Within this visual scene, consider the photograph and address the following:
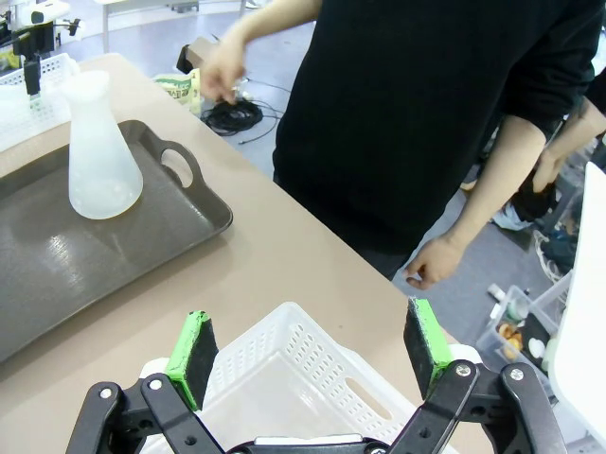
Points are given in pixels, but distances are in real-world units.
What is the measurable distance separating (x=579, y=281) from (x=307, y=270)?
0.537 meters

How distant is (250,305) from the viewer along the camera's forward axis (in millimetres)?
360

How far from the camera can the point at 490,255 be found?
1.717m

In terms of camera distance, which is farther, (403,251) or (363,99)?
(403,251)

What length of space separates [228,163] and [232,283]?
0.694 feet

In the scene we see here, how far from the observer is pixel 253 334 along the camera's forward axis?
26.5 centimetres

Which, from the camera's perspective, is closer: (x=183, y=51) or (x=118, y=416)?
(x=118, y=416)

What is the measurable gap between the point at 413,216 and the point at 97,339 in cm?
45.7

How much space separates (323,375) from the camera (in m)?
0.294

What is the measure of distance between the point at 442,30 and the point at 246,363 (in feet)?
1.341

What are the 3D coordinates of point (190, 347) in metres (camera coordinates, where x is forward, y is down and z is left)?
(0.109, 0.038, 0.039)

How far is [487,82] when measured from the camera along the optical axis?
13.43 inches

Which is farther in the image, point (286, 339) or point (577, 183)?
point (577, 183)

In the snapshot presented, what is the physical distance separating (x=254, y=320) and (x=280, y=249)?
0.333 ft

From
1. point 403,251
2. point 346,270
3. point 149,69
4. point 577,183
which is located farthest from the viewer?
point 149,69

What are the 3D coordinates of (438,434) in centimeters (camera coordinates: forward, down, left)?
(6.6, 4.6, -3.1)

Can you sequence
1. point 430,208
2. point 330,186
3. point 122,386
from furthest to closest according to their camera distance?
1. point 330,186
2. point 430,208
3. point 122,386

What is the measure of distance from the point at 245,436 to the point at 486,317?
149.7cm

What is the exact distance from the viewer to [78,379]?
26.1 cm

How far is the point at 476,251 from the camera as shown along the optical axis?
1.717 m

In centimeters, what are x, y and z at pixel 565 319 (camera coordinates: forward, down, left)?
(43.5, 13.7, -42.8)

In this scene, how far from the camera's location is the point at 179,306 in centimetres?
34.0

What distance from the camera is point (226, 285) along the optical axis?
36.9cm
